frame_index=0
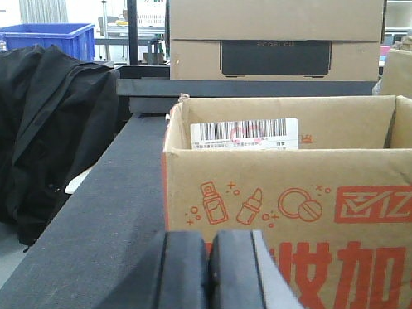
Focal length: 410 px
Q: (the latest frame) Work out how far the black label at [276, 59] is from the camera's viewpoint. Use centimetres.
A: 91.1
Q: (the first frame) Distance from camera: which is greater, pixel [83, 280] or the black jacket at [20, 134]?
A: black jacket at [20, 134]
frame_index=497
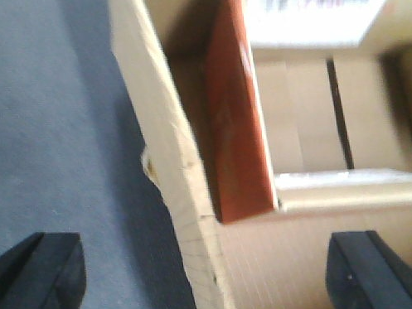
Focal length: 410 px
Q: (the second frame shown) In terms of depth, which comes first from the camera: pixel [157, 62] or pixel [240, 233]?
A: pixel [157, 62]
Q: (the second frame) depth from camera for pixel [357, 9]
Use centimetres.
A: 29.5
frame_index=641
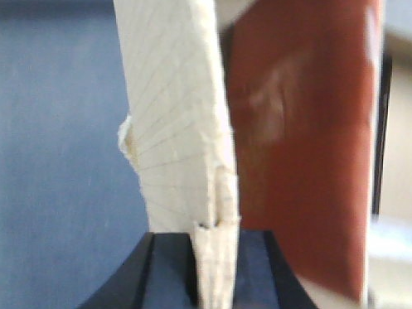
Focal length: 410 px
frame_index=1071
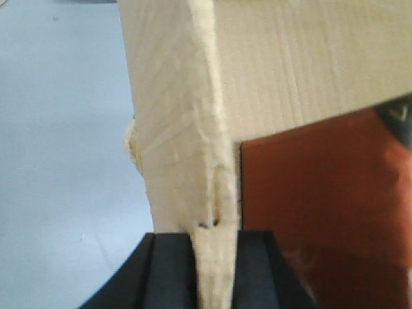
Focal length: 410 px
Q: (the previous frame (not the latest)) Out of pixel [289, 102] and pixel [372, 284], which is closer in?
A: pixel [372, 284]
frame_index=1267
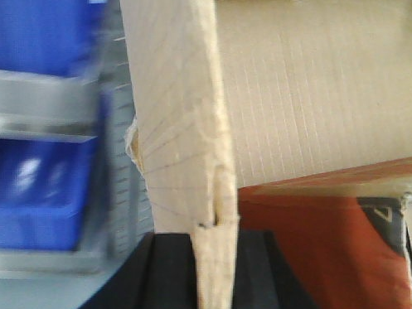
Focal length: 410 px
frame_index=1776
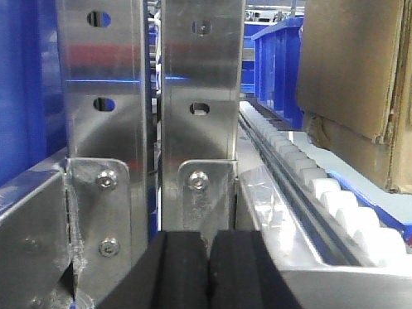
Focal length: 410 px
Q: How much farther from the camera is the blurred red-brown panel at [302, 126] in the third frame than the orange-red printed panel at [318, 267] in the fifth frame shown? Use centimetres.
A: 3.9
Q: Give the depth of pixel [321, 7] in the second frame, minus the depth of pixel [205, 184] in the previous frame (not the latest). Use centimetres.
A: 19.0
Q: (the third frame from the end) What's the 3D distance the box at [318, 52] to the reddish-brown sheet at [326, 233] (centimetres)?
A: 17.6
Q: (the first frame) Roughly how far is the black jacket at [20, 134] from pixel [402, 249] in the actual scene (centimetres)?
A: 96.9
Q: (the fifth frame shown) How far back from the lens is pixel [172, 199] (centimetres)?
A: 13.0
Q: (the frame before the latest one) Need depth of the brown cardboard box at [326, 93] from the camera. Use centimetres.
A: 31.9
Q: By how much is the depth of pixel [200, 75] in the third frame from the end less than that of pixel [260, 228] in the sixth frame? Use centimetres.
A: 3.1
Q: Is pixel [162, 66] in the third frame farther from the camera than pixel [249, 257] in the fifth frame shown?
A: Yes.
